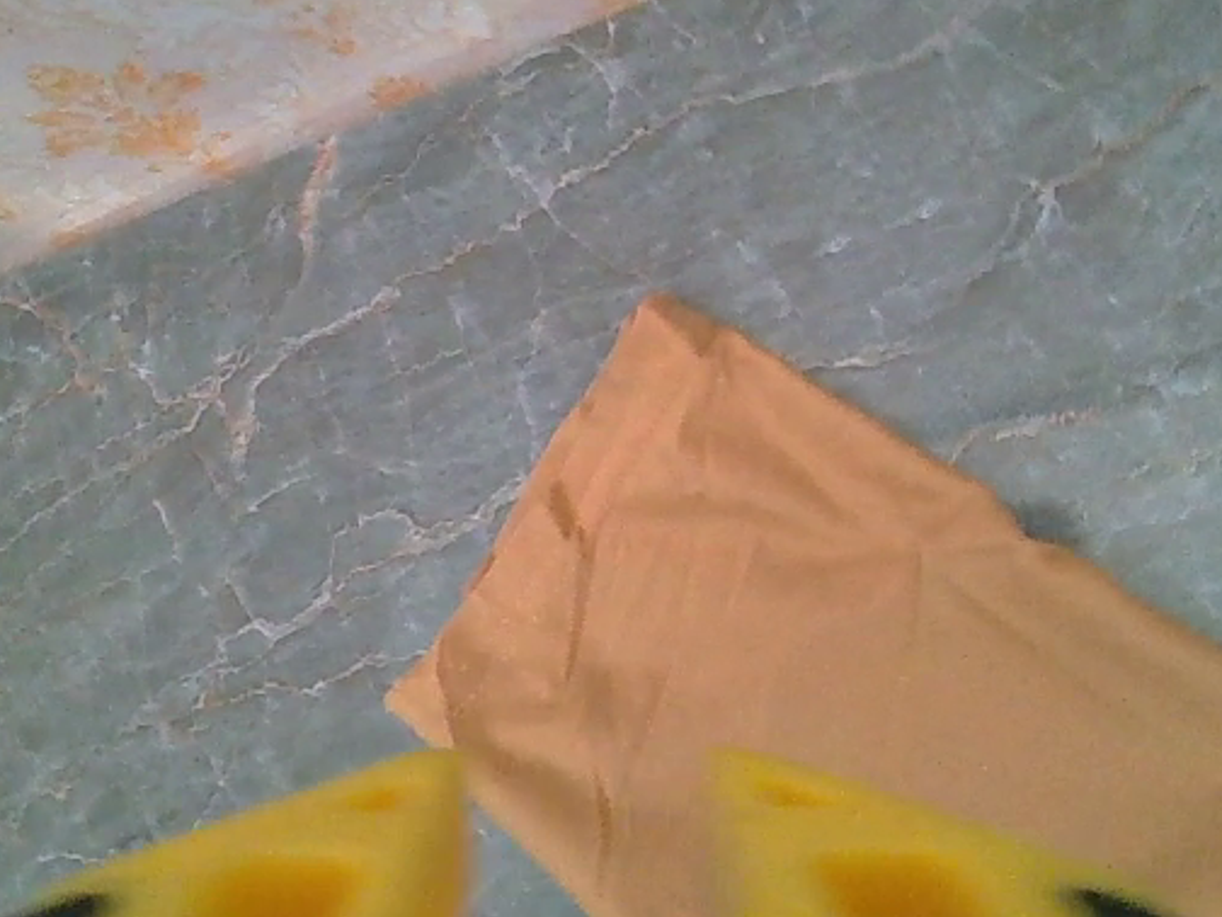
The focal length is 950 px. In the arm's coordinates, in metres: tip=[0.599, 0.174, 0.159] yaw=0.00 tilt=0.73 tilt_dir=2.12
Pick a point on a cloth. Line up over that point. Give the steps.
Cloth: pixel (728, 564)
Where the gripper would land: (836, 669)
Error right in the image ≈ -0.024 m
Error up in the image ≈ 0.024 m
Image right, in the arm's axes = (cos(yaw), sin(yaw)) = (cos(0.00), sin(0.00)) = (1.000, 0.000)
Image up, in the arm's axes = (-sin(yaw), cos(yaw)) = (0.000, 1.000)
Move = error right · image right + error up · image up = -0.024 · (1.000, 0.000) + 0.024 · (0.000, 1.000) = (-0.024, 0.024) m
New position = tip + move = (0.599, 0.174) + (-0.024, 0.024) = (0.575, 0.198) m
Distance to move = √((-0.024)² + 0.024²) = 0.034 m
Lined up before moving (within 0.02 m)? 0.034 ≥ 0.02, so no
